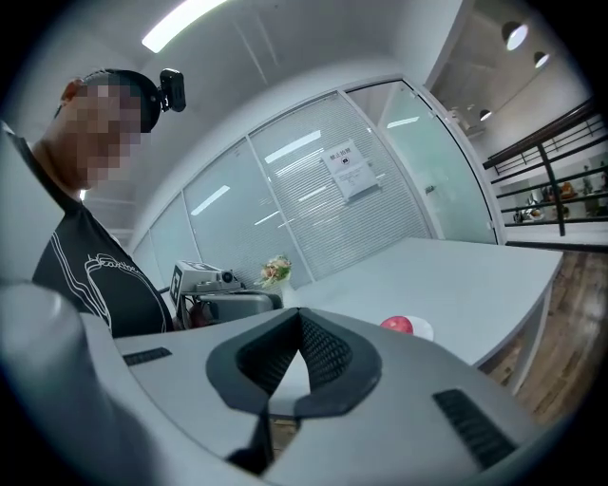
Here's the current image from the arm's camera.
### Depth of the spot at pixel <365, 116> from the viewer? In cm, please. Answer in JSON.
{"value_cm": 105.2}

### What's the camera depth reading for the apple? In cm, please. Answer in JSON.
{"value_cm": 23.3}

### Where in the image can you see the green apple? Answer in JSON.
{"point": null}

